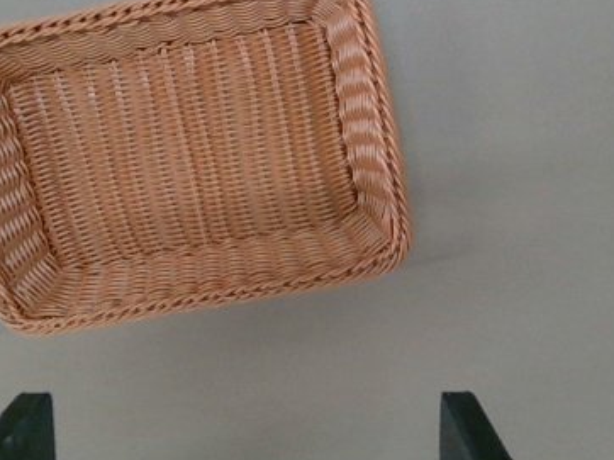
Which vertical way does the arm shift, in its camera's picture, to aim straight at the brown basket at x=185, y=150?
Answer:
Up
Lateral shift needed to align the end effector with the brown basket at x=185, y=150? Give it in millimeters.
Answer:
80 mm to the left
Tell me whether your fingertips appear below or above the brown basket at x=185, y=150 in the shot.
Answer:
Below
